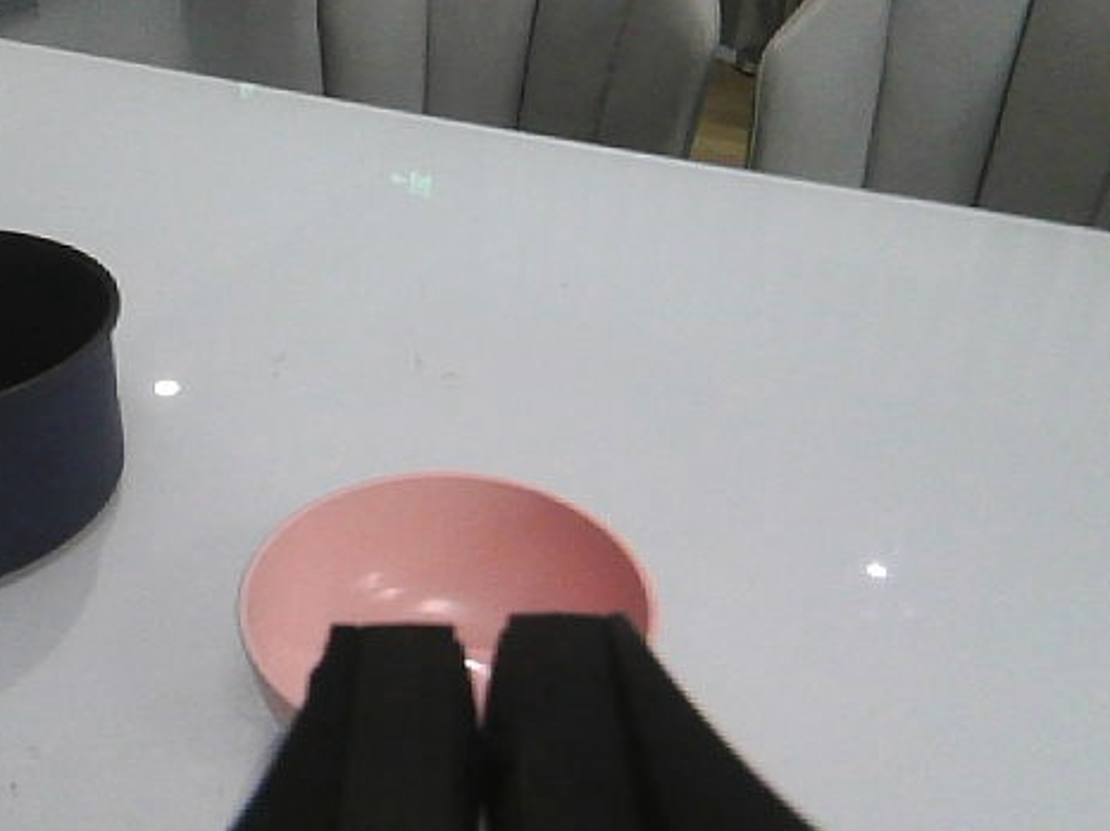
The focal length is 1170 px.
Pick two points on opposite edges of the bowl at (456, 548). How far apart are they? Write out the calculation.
Real span ~ 13.3 cm
Opposite edges: (240, 604), (644, 574)
Span in pixels = sqrt((644 - 240)**2 + (604 - 574)**2) = 405 px
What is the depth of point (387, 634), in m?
0.11
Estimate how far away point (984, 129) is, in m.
1.23
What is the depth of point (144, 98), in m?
0.99
